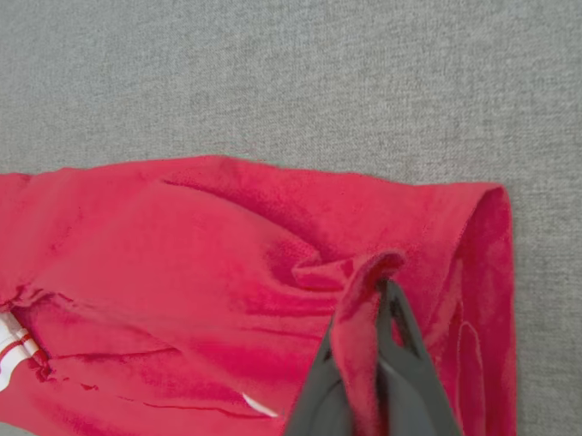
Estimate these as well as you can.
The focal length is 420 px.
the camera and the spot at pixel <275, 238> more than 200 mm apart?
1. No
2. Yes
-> 1
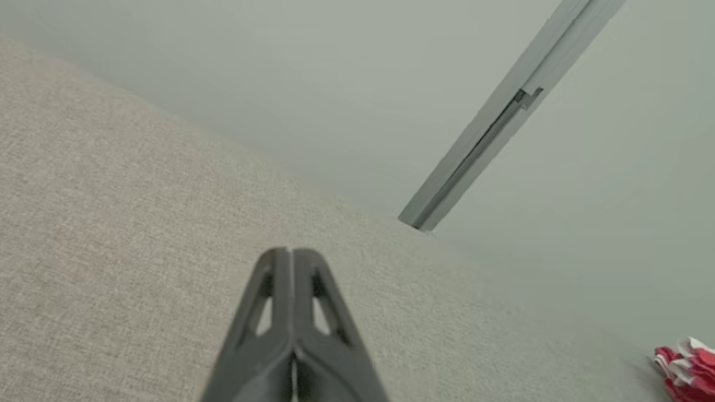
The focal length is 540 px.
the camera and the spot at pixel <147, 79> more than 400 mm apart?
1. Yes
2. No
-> 1
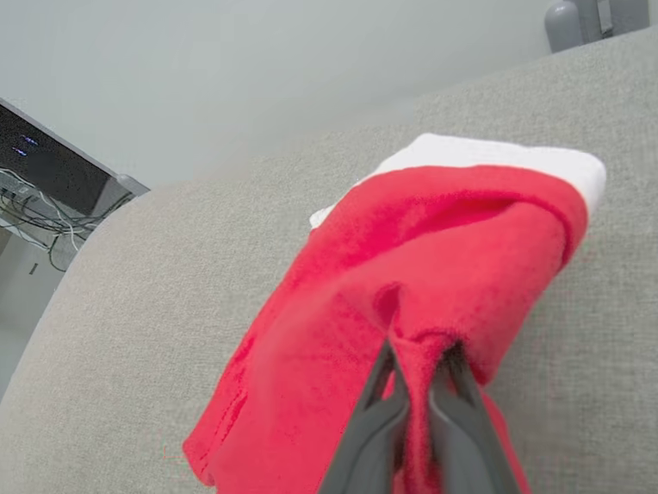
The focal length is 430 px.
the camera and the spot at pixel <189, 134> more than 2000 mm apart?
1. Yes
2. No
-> 2
